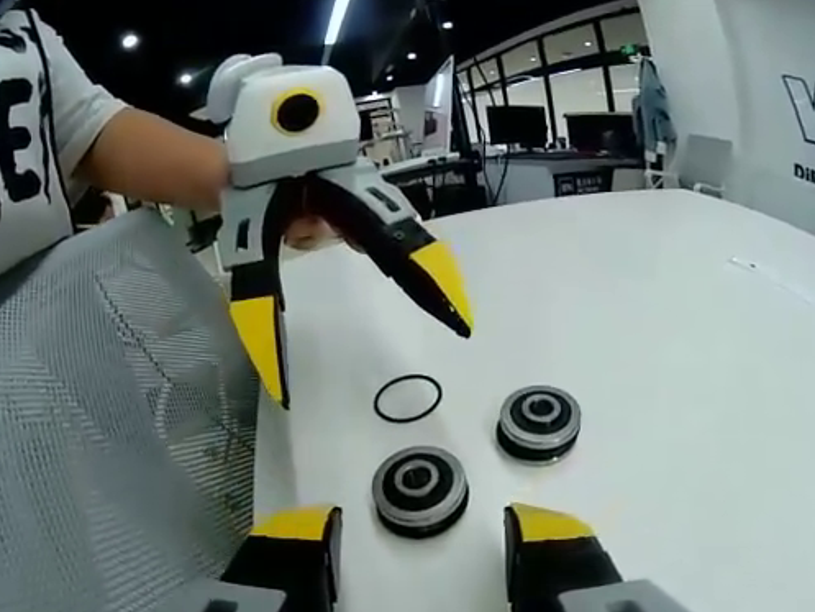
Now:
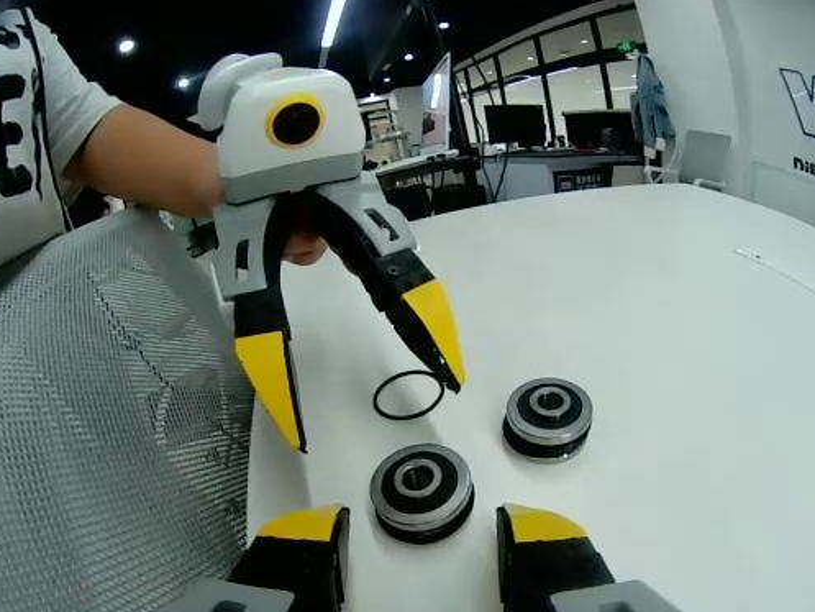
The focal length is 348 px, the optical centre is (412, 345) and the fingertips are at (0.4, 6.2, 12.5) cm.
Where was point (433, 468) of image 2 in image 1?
[431, 469]
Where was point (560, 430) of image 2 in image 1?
[549, 435]
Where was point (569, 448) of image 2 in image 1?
[559, 452]
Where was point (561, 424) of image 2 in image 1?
[551, 429]
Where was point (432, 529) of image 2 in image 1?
[429, 526]
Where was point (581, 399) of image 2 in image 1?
[570, 406]
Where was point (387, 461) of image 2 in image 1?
[388, 462]
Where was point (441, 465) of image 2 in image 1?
[439, 466]
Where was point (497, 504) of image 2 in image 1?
[505, 503]
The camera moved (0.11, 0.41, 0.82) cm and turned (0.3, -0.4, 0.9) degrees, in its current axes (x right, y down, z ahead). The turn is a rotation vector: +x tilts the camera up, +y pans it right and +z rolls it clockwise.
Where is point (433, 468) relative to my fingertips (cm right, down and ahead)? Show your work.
In image 1: (431, 469)
Lens distortion: small
With the camera's turn undone = (431, 469) rotated by (-0.3, 0.4, -0.9) degrees = (435, 471)
Parallax in y = 471 − 468 = 3 px, too small to triangulate
Depth by eye ≈ 13.8 cm
Right of the camera ≈ 0.9 cm
Down from the camera ≈ 5.1 cm
Offset = (right, down, depth) − fingertips = (0.9, 5.1, 13.8) − (0.4, 6.2, 12.5) = (0.5, -1.1, 1.3) cm
Between the fingers? maybe
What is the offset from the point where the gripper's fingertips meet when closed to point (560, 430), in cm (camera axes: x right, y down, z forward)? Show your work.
In image 1: (549, 435)
Lens distortion: small
With the camera's turn undone = (549, 435) rotated by (-0.3, 0.4, -0.9) degrees = (553, 435)
Parallax in x = 553 − 560 = -7 px, too small to triangulate
Depth by eye ≈ 14.1 cm
Right of the camera ≈ 6.5 cm
Down from the camera ≈ 3.8 cm
Offset = (right, down, depth) − fingertips = (6.5, 3.8, 14.1) − (0.4, 6.2, 12.5) = (6.1, -2.4, 1.6) cm
Between the fingers? no
